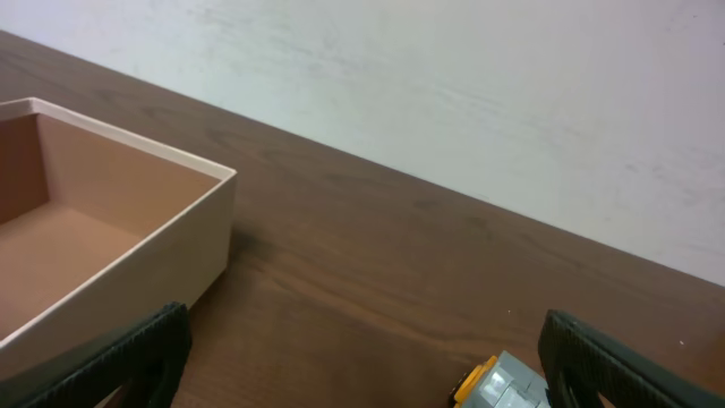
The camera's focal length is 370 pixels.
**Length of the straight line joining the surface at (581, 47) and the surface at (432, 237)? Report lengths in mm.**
324 mm

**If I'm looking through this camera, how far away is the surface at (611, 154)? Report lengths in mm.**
537 mm

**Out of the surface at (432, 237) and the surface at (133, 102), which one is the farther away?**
the surface at (133, 102)

